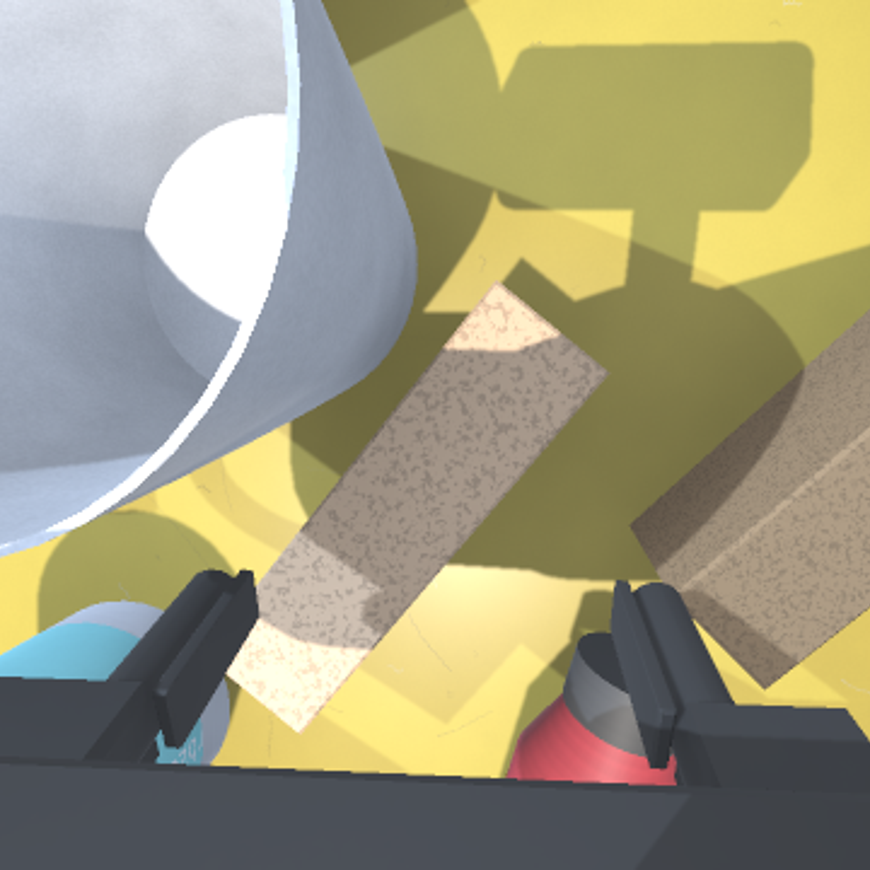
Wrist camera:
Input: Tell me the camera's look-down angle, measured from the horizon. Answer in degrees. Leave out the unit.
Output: 78
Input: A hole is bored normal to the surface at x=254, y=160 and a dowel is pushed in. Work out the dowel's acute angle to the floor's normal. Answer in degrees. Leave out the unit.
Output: 0
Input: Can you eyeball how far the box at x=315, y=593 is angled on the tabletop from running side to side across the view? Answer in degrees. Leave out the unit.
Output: 52
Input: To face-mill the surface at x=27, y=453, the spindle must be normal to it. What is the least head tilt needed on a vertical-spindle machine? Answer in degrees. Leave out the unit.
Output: 85
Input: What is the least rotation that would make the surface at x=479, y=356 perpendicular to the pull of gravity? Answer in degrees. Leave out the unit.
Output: 0
